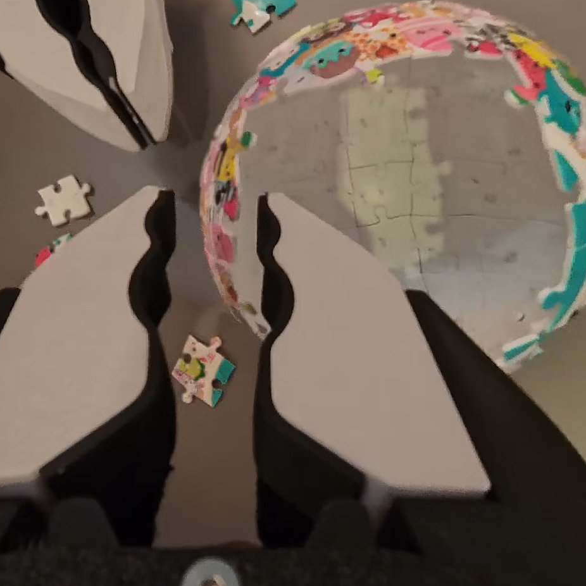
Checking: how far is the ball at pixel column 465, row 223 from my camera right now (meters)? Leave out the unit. 0.135
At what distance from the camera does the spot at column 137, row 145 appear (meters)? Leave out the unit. 0.174
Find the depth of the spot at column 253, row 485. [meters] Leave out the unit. 0.264
